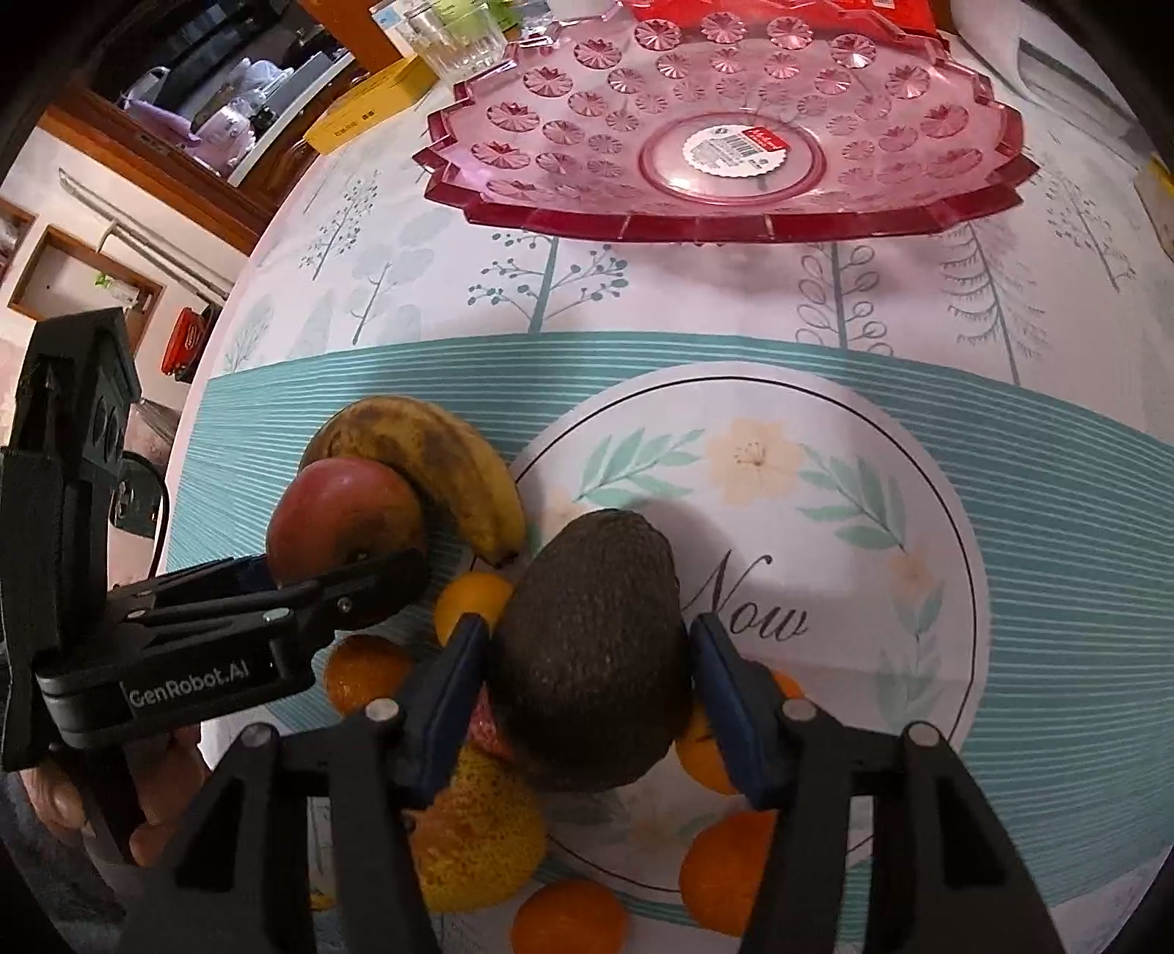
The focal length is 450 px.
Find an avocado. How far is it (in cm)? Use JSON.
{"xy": [588, 684], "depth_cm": 9.5}
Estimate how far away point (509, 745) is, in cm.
10.3
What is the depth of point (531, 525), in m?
0.169
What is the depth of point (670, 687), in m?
0.101
